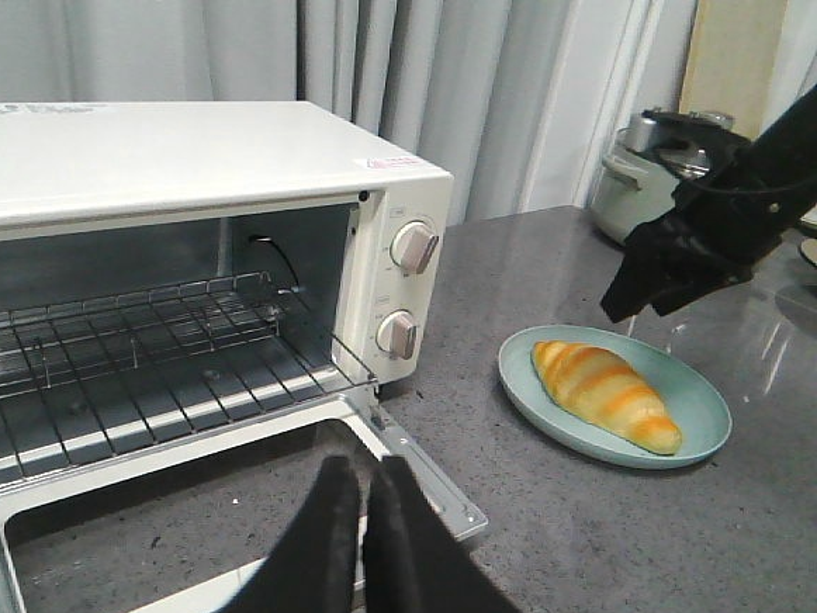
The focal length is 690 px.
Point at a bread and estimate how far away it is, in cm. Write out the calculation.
Location: (584, 378)
Endpoints: (533, 354), (675, 425)
Size in the image = √((675 - 533)² + (425 - 354)²) = 159 px
Physical size ≈ 13.5 cm
Depth = focal length · physical size / size in the image = 690 · 13.5 / 159 = 58.6 cm
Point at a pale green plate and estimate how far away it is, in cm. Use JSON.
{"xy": [696, 407], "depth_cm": 63.6}
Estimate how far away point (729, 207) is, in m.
0.462
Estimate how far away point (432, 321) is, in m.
0.716
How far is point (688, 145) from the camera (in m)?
0.513
